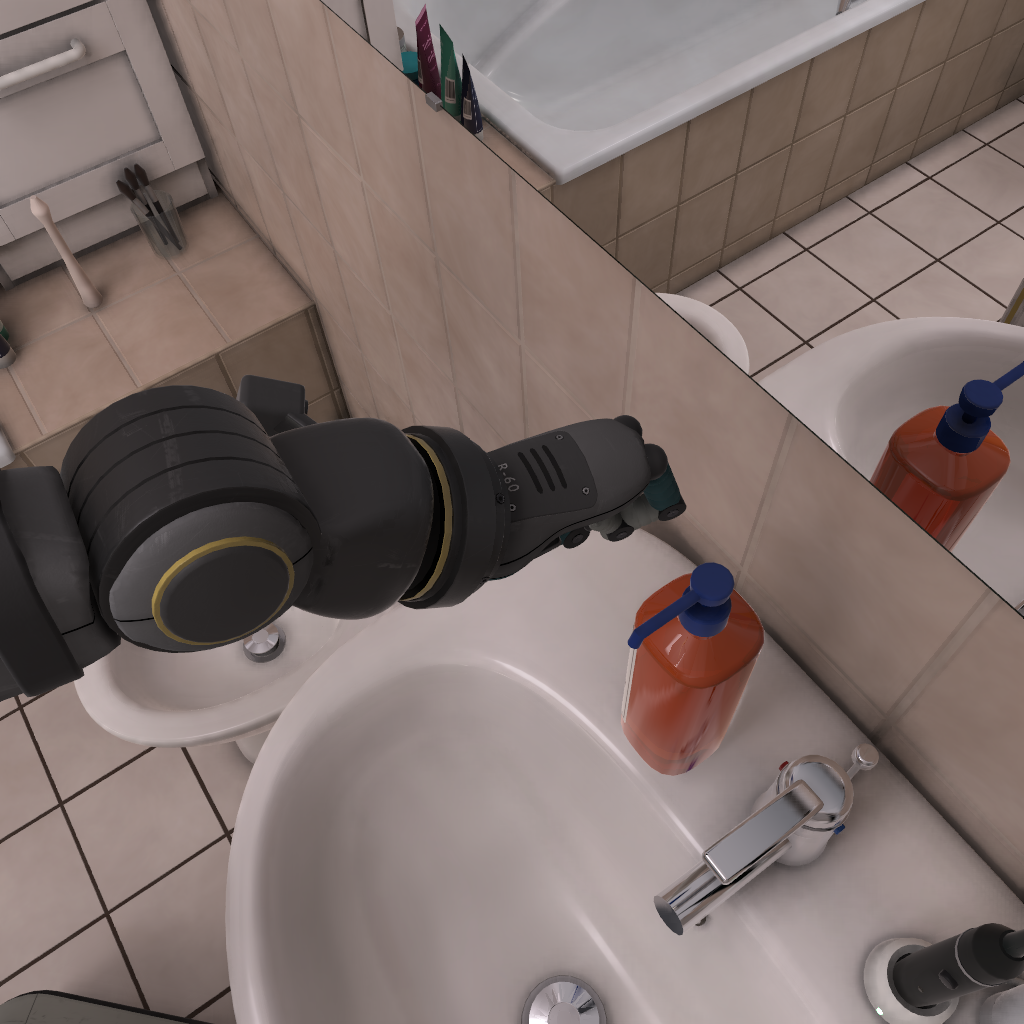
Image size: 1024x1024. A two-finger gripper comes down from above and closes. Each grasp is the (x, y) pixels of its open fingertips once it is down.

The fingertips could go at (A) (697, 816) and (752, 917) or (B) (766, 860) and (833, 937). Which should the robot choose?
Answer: A

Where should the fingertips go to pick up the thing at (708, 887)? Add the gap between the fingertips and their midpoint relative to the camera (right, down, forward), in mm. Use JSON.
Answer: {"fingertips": [[733, 807], [778, 875]], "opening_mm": 46, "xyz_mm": [149, 202, 571]}

